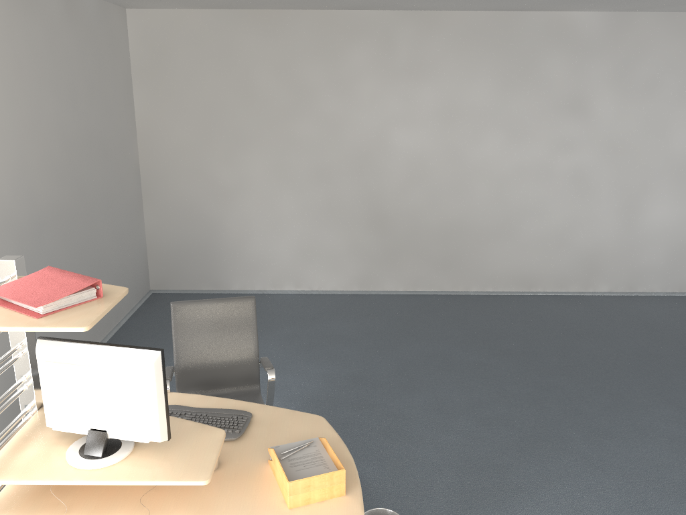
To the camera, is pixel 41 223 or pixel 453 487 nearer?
pixel 453 487

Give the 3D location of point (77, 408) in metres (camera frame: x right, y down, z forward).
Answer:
(-1.01, 0.57, 2.26)

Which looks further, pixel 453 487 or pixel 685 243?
pixel 685 243

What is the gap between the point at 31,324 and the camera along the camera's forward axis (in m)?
1.97

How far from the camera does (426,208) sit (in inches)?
255

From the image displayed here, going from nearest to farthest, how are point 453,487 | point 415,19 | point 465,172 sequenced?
point 453,487 → point 415,19 → point 465,172

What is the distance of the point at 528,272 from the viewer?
6690mm

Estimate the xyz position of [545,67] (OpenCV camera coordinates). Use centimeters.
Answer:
(208, -195, 609)

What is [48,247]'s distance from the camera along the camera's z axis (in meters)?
4.39

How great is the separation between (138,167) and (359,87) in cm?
249

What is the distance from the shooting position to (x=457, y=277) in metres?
6.70

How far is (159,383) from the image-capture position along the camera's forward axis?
2185 mm

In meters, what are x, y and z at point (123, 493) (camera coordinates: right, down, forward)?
(-0.84, 0.91, 2.28)

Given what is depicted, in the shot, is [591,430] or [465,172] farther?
[465,172]

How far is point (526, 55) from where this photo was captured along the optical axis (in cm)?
606

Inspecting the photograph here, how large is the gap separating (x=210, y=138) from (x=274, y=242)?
130cm

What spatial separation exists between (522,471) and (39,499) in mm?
2654

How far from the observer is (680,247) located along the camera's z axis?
6.61m

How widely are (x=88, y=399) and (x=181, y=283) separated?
458cm

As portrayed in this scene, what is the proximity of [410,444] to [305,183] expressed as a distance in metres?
3.35

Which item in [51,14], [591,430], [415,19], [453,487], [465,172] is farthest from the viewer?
[465,172]

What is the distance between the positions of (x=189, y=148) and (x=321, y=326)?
2.37 metres

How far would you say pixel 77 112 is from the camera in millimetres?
4856
